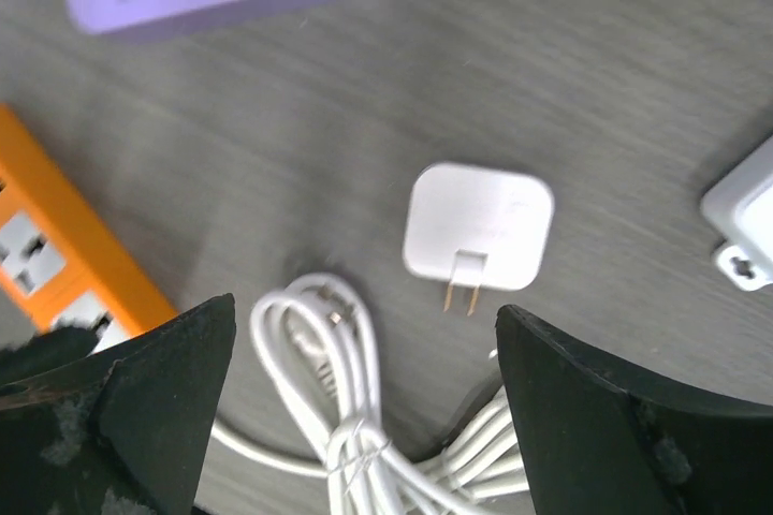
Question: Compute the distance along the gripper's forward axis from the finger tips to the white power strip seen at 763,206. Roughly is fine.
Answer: 5 centimetres

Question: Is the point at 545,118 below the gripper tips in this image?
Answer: No

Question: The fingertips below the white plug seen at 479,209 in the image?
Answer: Yes

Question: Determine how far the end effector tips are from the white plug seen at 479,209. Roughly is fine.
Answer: 9 centimetres

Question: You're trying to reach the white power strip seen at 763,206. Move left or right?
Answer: Right

